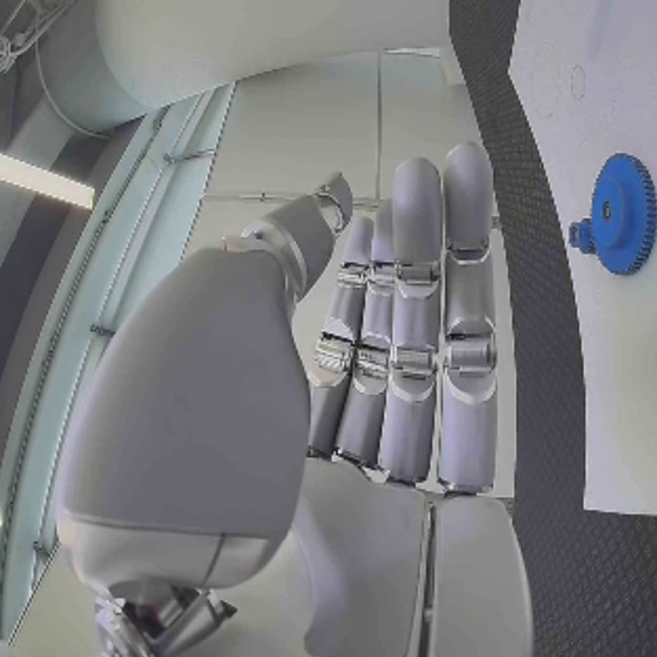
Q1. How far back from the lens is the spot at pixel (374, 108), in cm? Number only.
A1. 128

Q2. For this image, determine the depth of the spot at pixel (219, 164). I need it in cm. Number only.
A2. 139

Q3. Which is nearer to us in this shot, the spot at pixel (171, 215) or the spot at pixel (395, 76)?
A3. spot at pixel (395, 76)

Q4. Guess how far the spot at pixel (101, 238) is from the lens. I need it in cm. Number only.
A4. 136

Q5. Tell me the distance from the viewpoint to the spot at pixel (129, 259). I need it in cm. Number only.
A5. 153

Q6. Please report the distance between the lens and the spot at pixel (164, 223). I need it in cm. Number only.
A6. 158

